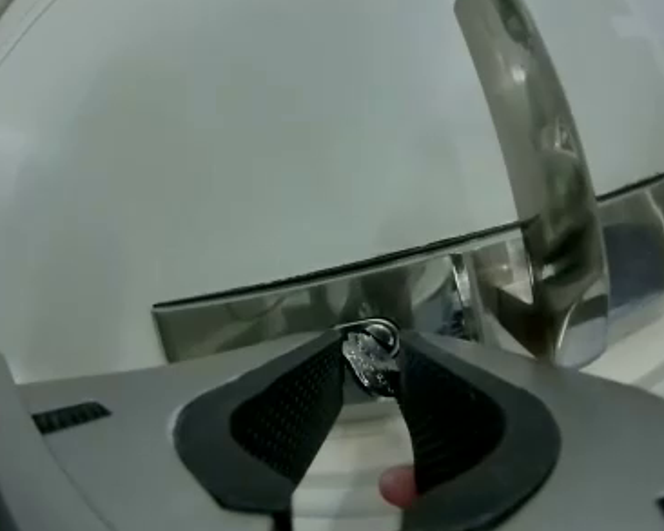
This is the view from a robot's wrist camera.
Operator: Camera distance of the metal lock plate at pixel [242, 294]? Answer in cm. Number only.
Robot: 14.9
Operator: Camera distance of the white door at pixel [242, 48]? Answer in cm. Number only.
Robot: 13.3
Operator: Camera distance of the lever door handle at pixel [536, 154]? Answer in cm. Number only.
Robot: 5.5
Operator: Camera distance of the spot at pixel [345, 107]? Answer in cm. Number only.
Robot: 12.5
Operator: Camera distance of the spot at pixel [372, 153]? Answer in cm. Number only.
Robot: 12.6
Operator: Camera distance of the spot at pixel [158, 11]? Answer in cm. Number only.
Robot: 14.5
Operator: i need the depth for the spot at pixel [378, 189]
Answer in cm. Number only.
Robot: 12.7
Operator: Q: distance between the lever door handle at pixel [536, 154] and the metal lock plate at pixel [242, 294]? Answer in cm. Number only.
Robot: 14.5
